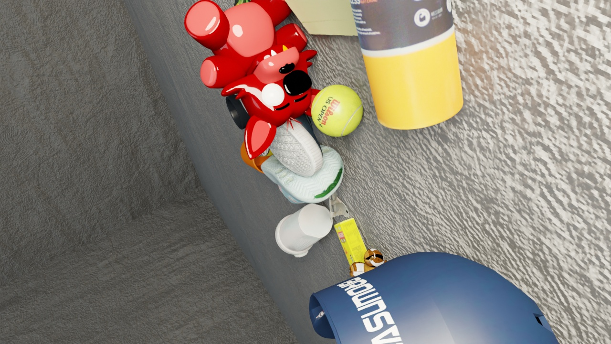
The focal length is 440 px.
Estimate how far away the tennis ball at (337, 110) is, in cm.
55.6
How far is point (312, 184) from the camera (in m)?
0.723
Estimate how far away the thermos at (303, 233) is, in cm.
97.0
